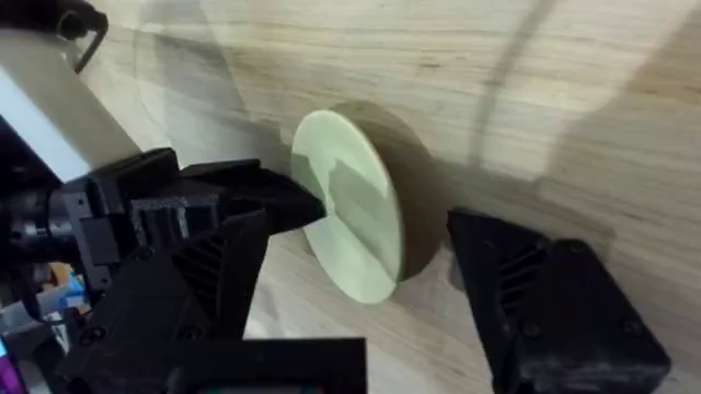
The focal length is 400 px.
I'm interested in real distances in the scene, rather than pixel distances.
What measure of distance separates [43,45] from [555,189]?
0.981 feet

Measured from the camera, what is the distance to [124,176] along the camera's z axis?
214mm

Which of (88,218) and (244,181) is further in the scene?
(244,181)

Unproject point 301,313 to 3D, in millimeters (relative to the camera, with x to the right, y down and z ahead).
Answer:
(-44, 101, 330)

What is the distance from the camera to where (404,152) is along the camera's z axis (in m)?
0.21

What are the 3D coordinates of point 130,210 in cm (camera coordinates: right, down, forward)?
(-12.0, 1.0, 21.3)

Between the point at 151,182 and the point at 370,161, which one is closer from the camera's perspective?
the point at 370,161

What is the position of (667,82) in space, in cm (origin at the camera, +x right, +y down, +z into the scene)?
(10.6, -3.7, 13.6)

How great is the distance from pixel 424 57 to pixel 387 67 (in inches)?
0.88

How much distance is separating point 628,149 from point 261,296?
0.31m

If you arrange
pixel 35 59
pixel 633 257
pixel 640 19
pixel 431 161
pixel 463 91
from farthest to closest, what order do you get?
pixel 35 59 > pixel 431 161 > pixel 463 91 > pixel 633 257 > pixel 640 19

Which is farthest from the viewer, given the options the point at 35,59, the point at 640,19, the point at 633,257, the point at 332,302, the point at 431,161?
the point at 332,302

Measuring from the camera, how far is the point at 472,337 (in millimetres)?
223

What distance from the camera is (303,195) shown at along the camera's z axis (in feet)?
0.83

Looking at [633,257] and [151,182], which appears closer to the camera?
[633,257]

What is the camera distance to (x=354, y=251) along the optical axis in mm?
235

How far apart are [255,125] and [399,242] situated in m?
0.16

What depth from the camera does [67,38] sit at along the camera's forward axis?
0.27 meters

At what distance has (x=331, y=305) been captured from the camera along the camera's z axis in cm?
29.9

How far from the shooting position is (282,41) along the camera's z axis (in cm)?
25.0

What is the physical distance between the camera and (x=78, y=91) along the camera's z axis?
25.0 cm

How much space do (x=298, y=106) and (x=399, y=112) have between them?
0.08m
